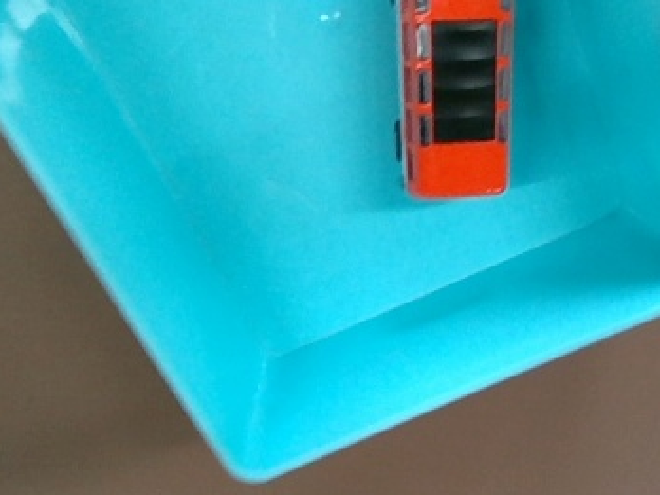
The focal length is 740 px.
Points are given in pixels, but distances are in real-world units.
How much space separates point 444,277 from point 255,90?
0.140 metres

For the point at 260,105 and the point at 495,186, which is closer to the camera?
the point at 495,186

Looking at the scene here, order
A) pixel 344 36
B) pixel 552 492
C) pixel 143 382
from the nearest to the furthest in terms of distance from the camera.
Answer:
1. pixel 344 36
2. pixel 143 382
3. pixel 552 492

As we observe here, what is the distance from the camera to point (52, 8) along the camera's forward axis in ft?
1.161

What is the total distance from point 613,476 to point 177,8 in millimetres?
374

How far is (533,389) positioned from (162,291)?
8.96 inches

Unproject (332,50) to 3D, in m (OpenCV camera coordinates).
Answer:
(0.003, -0.095, 0.369)

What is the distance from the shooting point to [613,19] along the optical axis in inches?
12.40

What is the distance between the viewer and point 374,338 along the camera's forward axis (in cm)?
39.1

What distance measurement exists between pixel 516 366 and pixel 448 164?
0.314 feet

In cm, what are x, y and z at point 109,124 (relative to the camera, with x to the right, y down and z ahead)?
(-10.0, -5.6, 35.9)

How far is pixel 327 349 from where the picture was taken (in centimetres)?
40.4

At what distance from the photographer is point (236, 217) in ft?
1.294

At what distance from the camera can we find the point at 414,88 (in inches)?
12.76

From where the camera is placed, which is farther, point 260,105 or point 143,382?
point 143,382

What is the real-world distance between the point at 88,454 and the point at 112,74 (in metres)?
0.217

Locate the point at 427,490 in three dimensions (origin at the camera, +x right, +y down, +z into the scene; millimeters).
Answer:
(62, 154, 452)

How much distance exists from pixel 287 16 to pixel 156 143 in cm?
8.9

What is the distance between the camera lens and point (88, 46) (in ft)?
1.202

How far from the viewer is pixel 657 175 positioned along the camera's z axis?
1.086 feet

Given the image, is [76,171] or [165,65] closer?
[76,171]

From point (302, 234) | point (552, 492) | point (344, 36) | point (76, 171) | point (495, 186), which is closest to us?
point (76, 171)

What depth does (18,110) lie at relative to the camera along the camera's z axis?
28.8 centimetres
